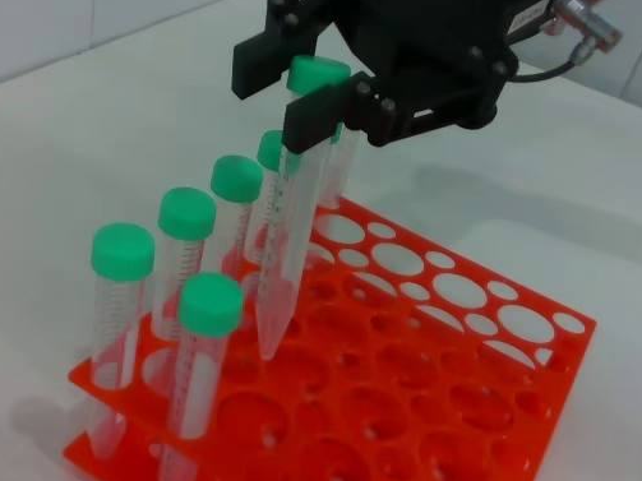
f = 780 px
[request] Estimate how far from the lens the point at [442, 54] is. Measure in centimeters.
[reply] 26.6 centimeters
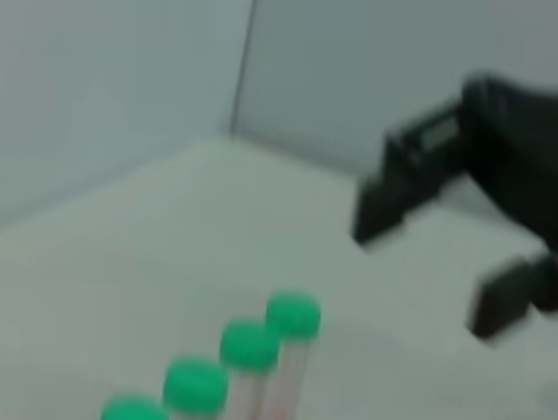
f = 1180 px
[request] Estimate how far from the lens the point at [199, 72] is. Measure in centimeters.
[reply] 95.2 centimeters
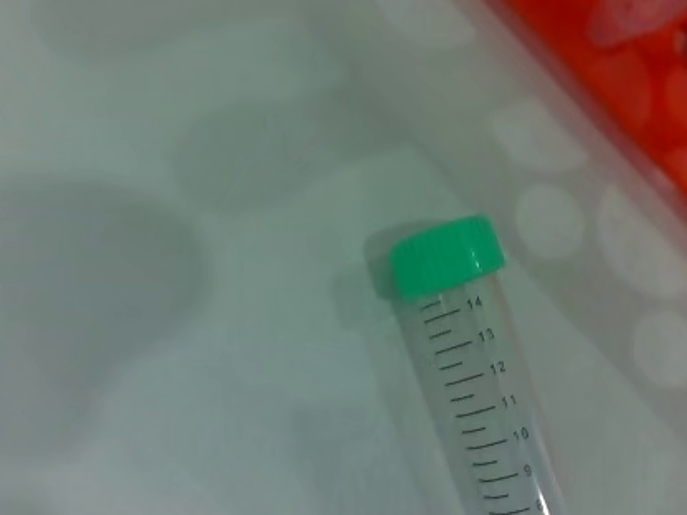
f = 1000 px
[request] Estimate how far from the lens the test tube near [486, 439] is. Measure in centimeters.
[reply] 19.1 centimeters
